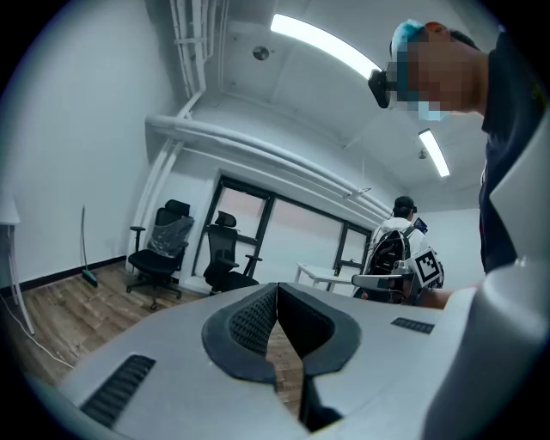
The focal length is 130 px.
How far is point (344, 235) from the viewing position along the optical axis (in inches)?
101.46

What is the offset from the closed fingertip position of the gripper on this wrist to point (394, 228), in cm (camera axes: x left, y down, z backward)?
(-93.8, 2.0, -71.1)

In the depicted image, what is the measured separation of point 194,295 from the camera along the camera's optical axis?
1461mm

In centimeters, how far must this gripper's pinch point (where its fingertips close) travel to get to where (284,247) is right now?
222.1

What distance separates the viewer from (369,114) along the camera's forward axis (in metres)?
1.53

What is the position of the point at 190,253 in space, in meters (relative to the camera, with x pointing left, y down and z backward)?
(1.204, 0.498, -1.624)

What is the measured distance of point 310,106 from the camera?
1.80 m

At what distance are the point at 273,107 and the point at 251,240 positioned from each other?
2.35 meters

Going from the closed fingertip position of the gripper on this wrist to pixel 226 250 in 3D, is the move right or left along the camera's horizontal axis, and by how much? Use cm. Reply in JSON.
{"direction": "left", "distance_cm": 63.5}

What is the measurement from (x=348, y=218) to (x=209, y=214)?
2666 mm

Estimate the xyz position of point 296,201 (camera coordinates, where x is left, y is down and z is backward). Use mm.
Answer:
(-407, -327, -2393)

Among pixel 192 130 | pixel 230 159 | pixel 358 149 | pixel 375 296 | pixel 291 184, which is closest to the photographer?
pixel 375 296

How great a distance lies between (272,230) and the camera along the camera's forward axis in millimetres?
2244

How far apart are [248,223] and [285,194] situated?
0.80m

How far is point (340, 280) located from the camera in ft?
4.85

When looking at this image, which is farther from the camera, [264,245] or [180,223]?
[264,245]

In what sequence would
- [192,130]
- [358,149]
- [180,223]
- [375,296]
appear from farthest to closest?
[358,149] > [180,223] > [192,130] > [375,296]

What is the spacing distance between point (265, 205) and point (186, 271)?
5.327 ft

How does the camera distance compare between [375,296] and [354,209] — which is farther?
[354,209]

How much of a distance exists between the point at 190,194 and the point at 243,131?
1.23 meters

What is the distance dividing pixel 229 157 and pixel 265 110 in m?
1.09

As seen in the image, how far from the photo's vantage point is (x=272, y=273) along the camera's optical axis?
2.19m

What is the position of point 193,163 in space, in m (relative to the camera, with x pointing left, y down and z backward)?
(1.217, -0.829, -1.674)

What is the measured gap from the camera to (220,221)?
1558 millimetres

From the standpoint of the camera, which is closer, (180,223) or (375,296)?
(375,296)

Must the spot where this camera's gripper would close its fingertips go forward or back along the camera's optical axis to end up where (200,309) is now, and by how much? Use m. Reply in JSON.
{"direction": "back", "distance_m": 0.041}

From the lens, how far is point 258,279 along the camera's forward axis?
6.925 feet
